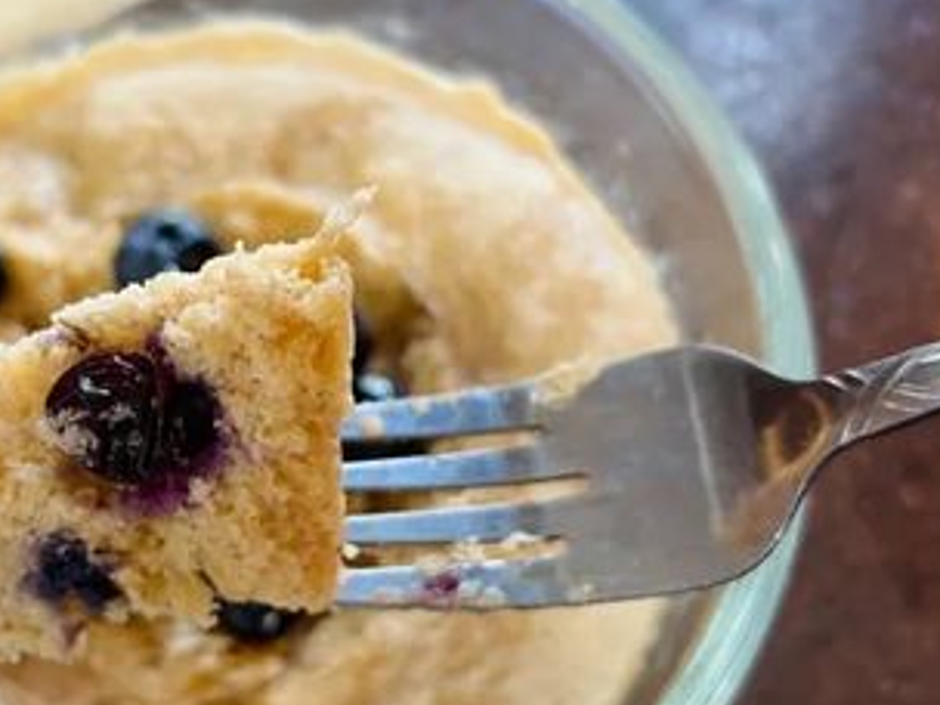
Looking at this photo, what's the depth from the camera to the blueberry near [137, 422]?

about 13.0 in

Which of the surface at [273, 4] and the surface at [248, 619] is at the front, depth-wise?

the surface at [248, 619]

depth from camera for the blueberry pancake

about 14.4 in

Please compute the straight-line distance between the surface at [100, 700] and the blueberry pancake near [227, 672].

about 0.6 in

